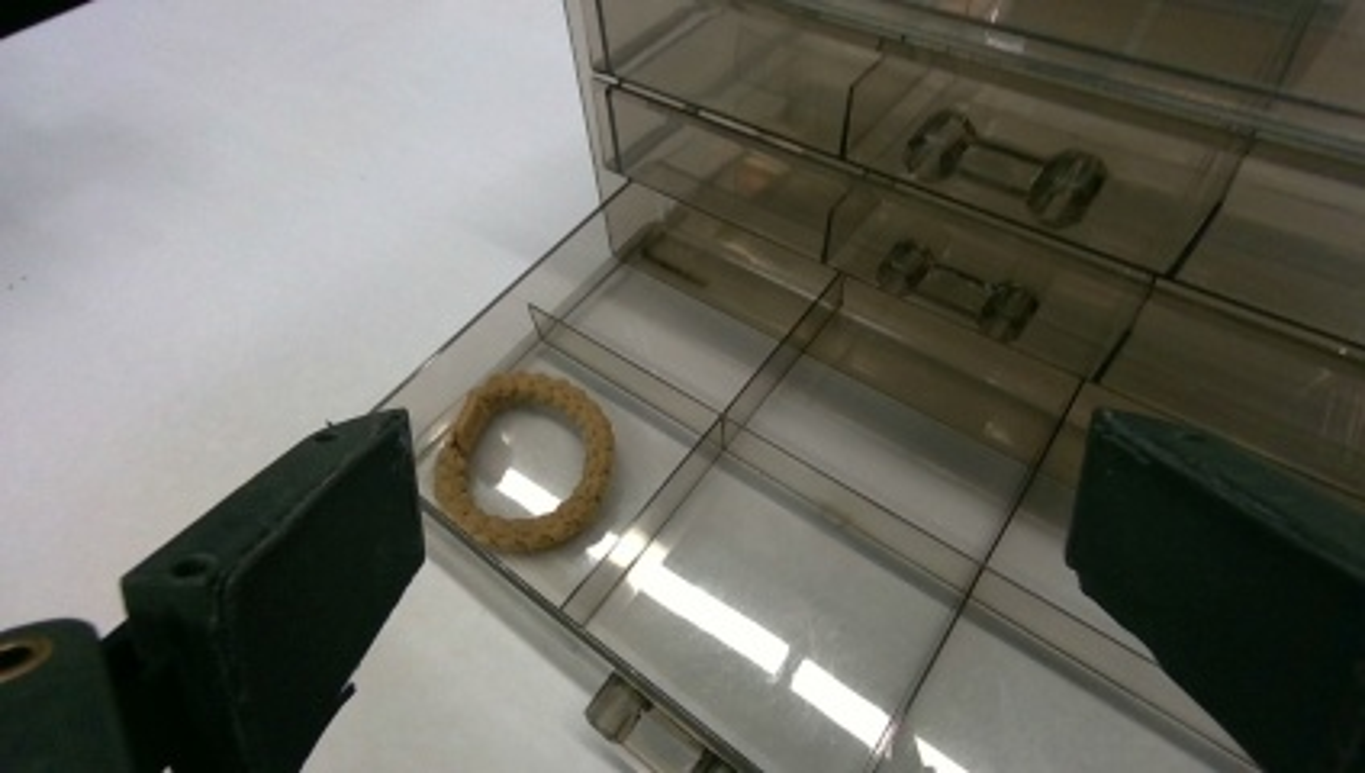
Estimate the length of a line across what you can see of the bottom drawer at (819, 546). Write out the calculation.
Real size ≈ 22.2 cm
Edges: (422, 370), (1205, 718)
Size in pixels = √((1205 − 422)² + (718 − 370)²) = 857 px
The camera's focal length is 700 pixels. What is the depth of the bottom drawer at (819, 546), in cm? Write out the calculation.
Distance = focal length × real size ÷ size in pixels = 700 × 22.2 ÷ 857 = 18.1 cm
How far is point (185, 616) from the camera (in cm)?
5.5
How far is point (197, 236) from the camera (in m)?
0.278
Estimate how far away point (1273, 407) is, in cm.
13.8
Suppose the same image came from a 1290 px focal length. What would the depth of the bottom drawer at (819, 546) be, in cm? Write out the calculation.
Distance = focal length × real size ÷ size in pixels = 1290 × 22.2 ÷ 857 = 33.4 cm
